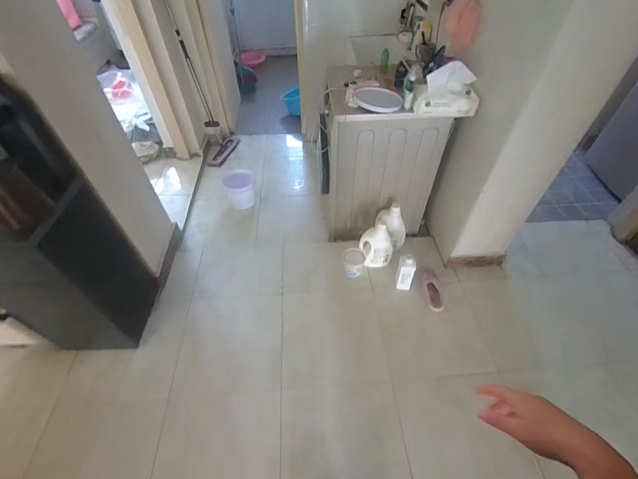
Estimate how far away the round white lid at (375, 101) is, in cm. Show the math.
Edge pixels: (354, 100), (402, 100)
True span ≈ 22.4 cm
Span in pixels = 402 - 354 = 48 px
Focal length ≈ 320 px
Distance = focal length * true span / span in pixels = 320 * 22.4 / 48 = 149.3 cm
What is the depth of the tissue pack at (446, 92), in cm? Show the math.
Edge pixels: (413, 103), (479, 103)
True span ≈ 27.5 cm
Span in pixels = 479 - 413 = 66 px
Distance = focal length * true span / span in pixels = 320 * 27.5 / 66 = 133.3 cm
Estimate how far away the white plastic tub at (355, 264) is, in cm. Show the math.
Edge pixels: (354, 247), (354, 277)
True span ≈ 16.5 cm
Span in pixels = 277 - 247 = 30 px
Distance = focal length * true span / span in pixels = 320 * 16.5 / 30 = 176.0 cm
